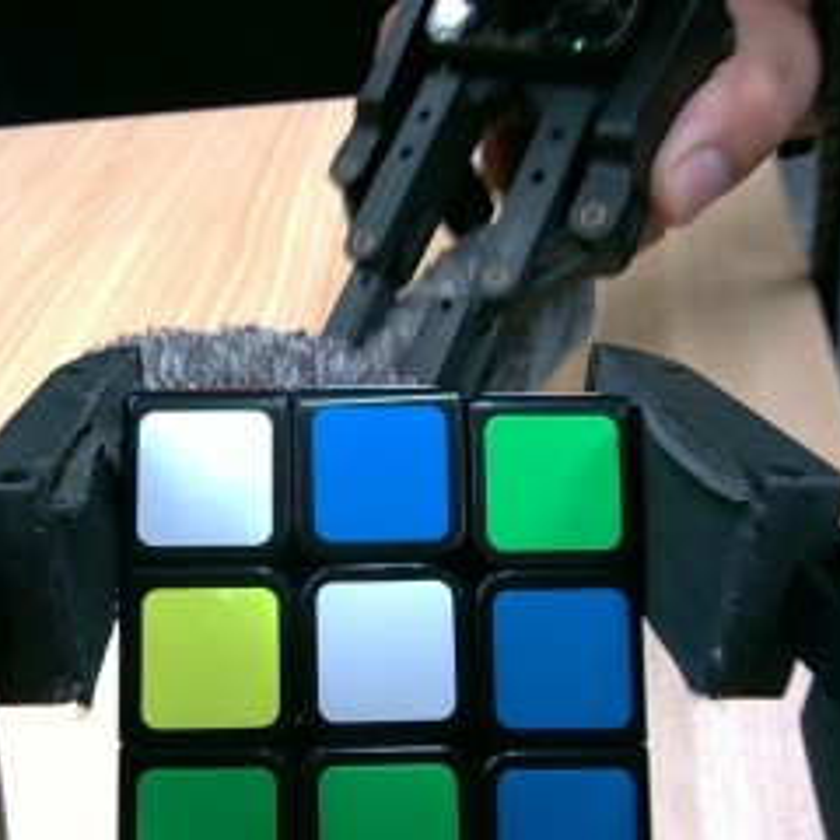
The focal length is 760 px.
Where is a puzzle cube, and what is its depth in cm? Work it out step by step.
Pixel: (379, 614)
Opposite edges: (120, 614), (638, 614)
Size in the image = 638 - 120 = 518 px
Real size ~ 5.8 cm
Depth = focal length * real size / size in the image = 760 * 5.8 / 518 = 8.5 cm
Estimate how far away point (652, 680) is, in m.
0.205
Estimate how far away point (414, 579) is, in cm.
8.4
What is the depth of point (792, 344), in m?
0.272
